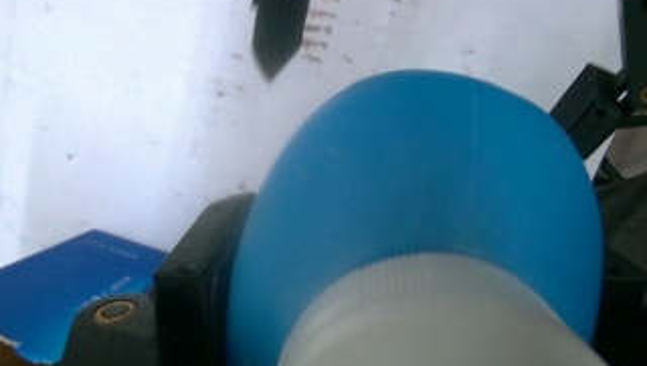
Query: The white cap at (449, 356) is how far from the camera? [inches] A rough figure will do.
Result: Depth: 2in.
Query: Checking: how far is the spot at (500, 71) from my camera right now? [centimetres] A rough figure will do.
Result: Roughly 32cm from the viewpoint.
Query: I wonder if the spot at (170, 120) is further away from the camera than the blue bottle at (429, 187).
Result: Yes
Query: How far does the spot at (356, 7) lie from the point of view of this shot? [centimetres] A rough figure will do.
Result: Maybe 33cm.
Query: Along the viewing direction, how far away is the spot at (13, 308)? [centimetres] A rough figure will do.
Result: Approximately 26cm.
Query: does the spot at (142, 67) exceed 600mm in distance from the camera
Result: No
